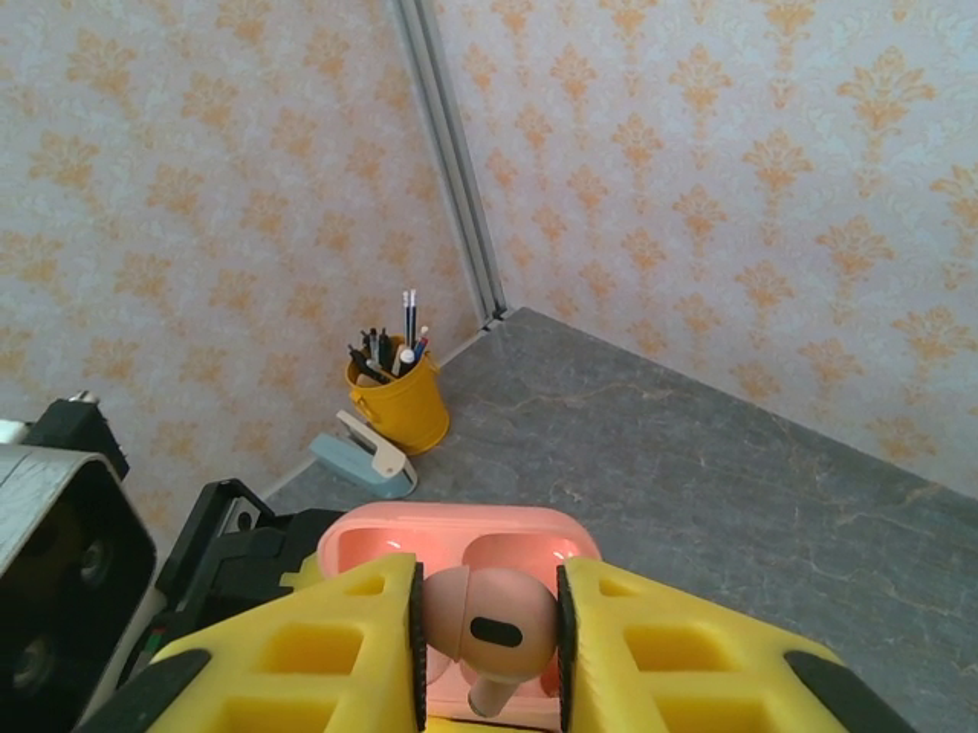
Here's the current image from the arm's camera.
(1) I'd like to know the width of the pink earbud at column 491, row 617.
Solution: 18 millimetres
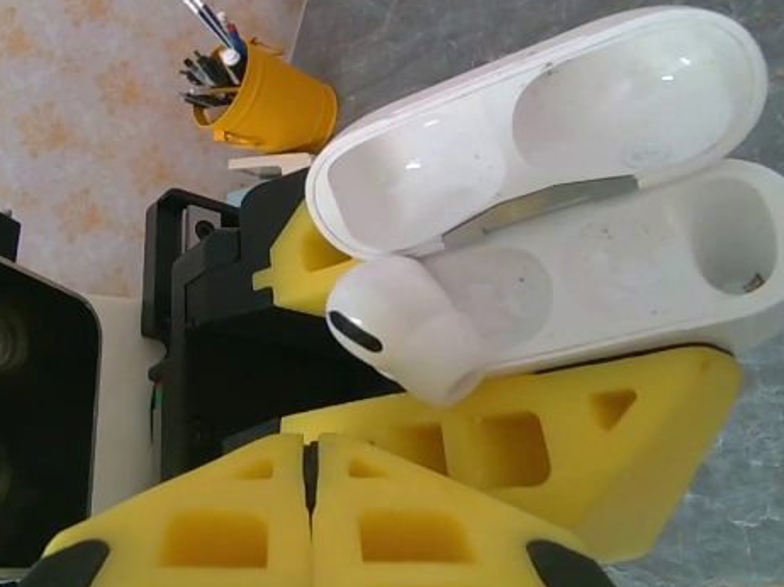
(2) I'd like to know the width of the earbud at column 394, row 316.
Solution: 14 millimetres
